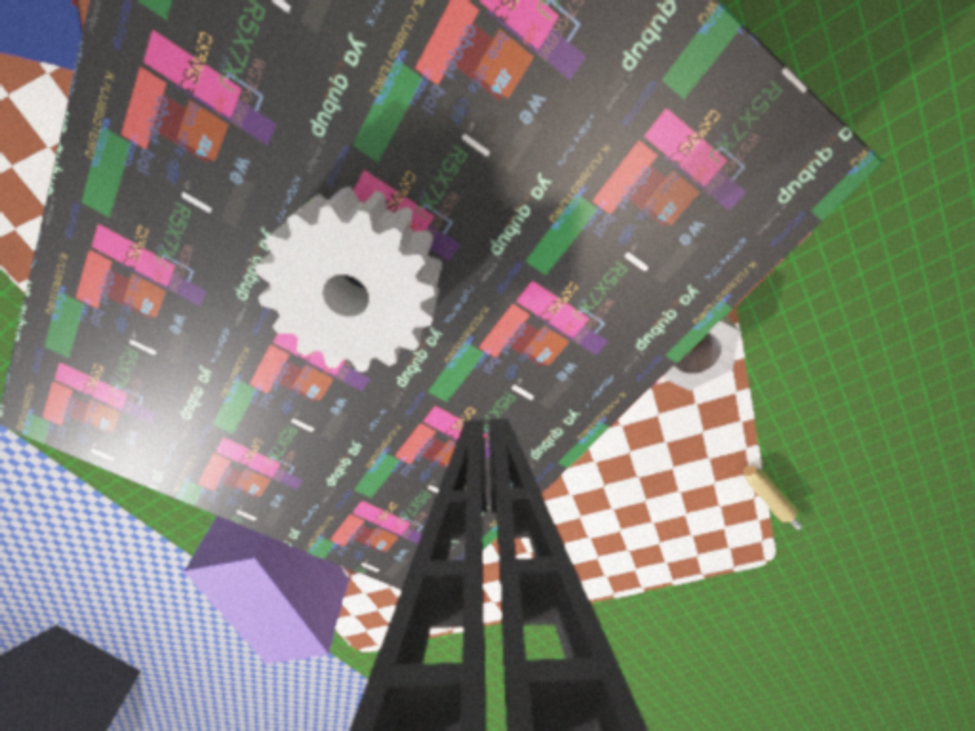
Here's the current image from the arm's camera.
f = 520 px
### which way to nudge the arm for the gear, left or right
Left

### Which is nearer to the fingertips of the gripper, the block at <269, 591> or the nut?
The nut

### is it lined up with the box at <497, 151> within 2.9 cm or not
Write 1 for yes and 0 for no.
0

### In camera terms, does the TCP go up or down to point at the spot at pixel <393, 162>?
Up

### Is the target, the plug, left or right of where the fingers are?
Right

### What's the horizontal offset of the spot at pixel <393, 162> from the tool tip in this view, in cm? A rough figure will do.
2 cm left

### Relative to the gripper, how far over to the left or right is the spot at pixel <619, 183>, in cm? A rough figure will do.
3 cm right

